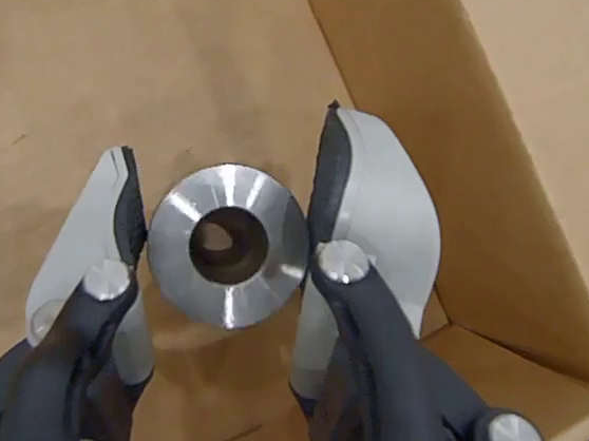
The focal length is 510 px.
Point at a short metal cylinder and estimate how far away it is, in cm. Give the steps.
Location: (226, 246)
Edges: (175, 305), (282, 184)
Apparent span = √((282 − 175)² + (305 − 184)²) = 162 px
Real span ≈ 3.7 cm
Depth = focal length × real span / apparent span = 510 × 3.7 / 162 = 11.6 cm
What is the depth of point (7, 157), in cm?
16.4
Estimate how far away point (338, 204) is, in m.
0.101
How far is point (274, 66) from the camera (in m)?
0.175
